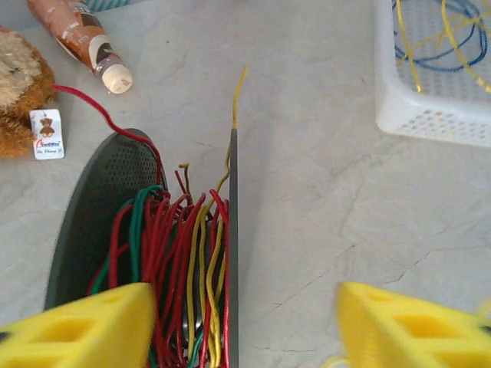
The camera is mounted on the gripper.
- How far away from the fingertips is the white basket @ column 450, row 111 in inches? Digits only.
= 9.9
- how far away is the brown teddy bear @ column 26, row 74 from the camera in this shot
Answer in inches. Digits only.
= 12.2
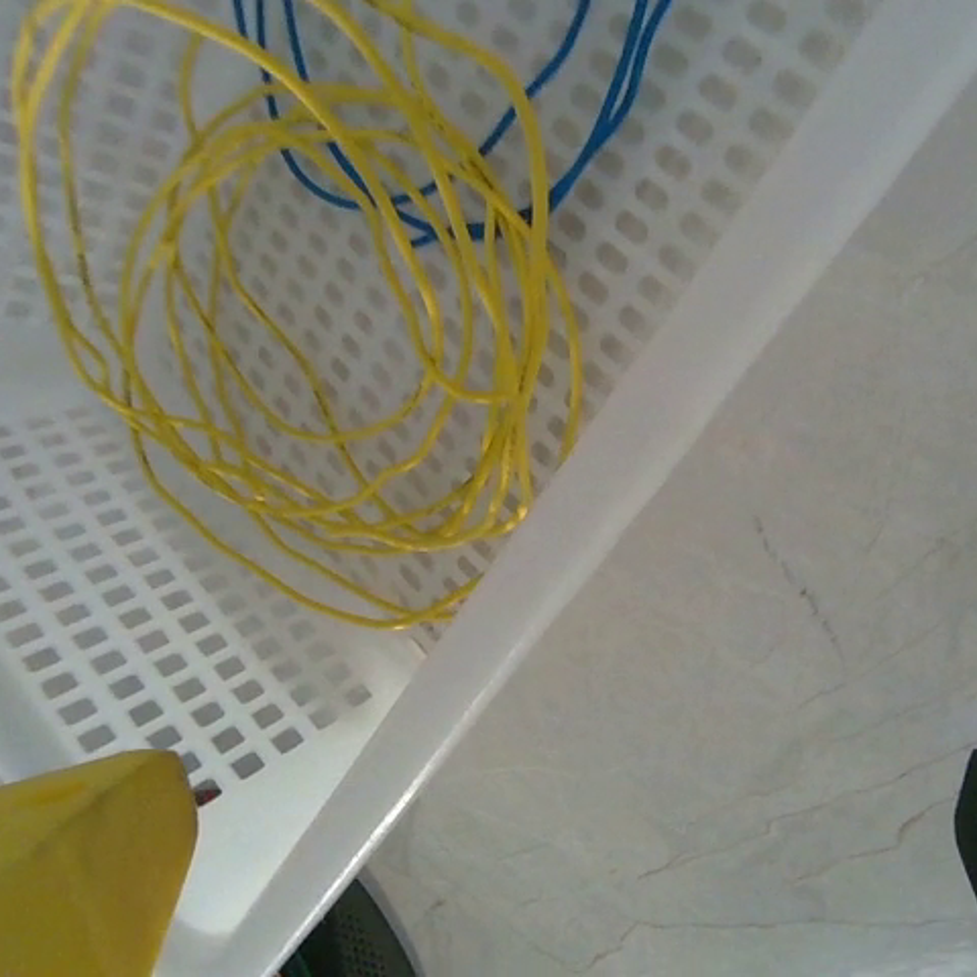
- How far away from the fingertips is the basket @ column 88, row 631 in inches? Digits only.
= 8.7
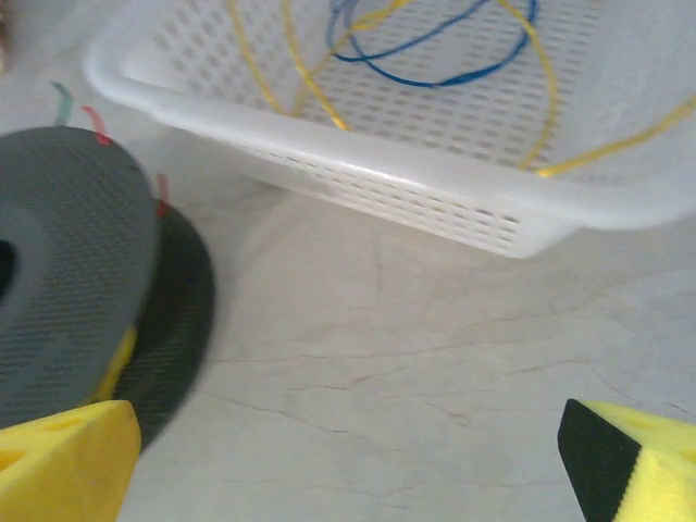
- How far away from the fingertips is the white basket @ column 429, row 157 in inches? Digits only.
= 3.4
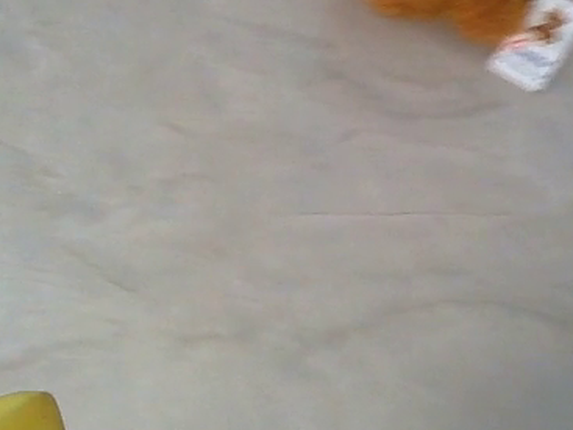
- How far away from the fingertips is the paper tag in inches? Digits only.
= 11.1
